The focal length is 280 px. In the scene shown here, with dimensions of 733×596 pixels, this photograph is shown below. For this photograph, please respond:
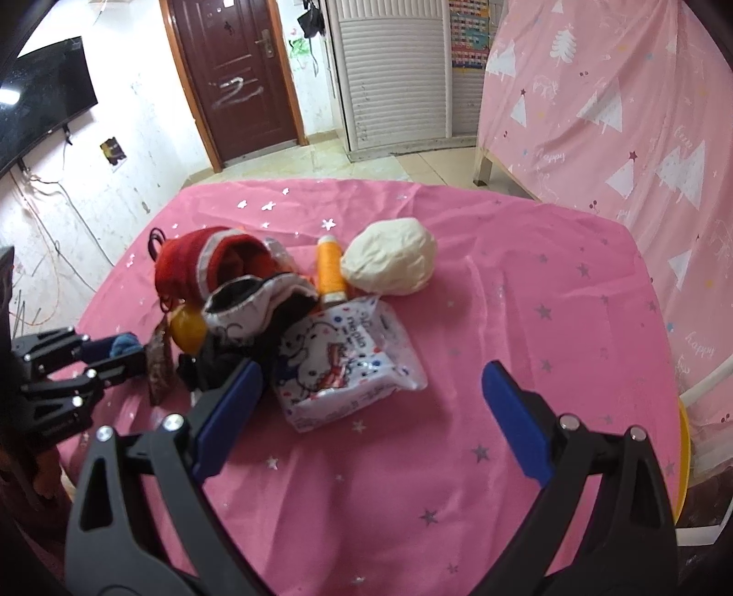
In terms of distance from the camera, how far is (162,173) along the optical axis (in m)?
1.687

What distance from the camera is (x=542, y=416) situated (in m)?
0.070

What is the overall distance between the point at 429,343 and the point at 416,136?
2031 mm

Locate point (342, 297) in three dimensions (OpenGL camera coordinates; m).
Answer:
(-0.017, -0.005, -0.165)

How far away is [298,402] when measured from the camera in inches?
4.60

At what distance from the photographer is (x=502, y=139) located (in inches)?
46.30

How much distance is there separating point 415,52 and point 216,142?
1826 millimetres

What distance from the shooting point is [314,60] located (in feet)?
5.263

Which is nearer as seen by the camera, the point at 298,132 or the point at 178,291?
the point at 178,291

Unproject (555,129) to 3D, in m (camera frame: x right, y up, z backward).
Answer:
(0.750, 0.648, -0.833)

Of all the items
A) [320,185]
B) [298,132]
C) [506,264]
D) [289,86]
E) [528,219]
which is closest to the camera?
[506,264]

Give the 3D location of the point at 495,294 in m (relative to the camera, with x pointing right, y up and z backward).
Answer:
(0.081, -0.004, -0.173)

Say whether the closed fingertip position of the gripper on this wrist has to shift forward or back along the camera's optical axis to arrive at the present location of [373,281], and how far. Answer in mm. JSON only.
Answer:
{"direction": "forward", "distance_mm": 30}

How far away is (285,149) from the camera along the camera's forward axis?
7.273 ft

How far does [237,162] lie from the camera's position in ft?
7.255

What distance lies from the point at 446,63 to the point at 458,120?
482 millimetres

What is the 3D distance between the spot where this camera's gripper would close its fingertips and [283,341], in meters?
0.048

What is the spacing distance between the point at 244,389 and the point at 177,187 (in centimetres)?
264.9

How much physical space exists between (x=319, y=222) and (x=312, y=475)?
0.193m

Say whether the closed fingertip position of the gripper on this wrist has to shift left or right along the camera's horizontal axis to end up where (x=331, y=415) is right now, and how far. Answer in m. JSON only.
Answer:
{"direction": "left", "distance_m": 0.020}

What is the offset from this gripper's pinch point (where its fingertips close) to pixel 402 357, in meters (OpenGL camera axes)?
(0.014, 0.001, -0.010)

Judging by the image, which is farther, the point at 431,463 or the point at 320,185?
the point at 320,185

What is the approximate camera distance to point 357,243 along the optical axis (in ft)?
0.568

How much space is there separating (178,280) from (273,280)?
0.188 feet

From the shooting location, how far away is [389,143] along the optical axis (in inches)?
71.64

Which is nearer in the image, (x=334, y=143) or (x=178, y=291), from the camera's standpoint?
(x=178, y=291)

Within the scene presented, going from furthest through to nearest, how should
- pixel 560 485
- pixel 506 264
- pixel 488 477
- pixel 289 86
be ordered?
pixel 289 86, pixel 506 264, pixel 488 477, pixel 560 485
